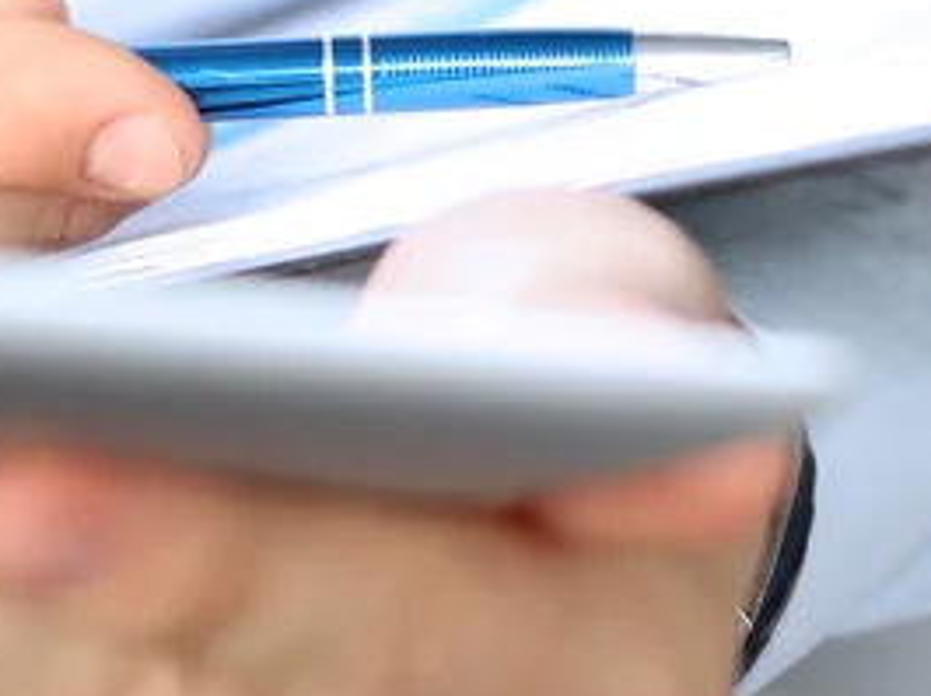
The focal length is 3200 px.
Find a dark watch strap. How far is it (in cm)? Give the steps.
Location: (782, 561)
Edges: (743, 676), (810, 438)
Size in the image = sqrt((810 - 743)^2 + (676 - 438)^2) = 247 px
Actual size ≈ 3.5 cm
Distance from the camera = focal length * actual size / size in the image = 3200 * 3.5 / 247 = 45.3 cm
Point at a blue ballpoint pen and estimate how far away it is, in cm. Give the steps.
Location: (446, 71)
Edges: (152, 64), (782, 57)
Size in the image = sqrt((782 - 152)^2 + (64 - 57)^2) = 630 px
Actual size ≈ 8.7 cm
Distance from the camera = focal length * actual size / size in the image = 3200 * 8.7 / 630 = 44.2 cm
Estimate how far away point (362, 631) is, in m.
0.323
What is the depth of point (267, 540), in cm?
30.8
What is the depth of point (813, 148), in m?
0.352
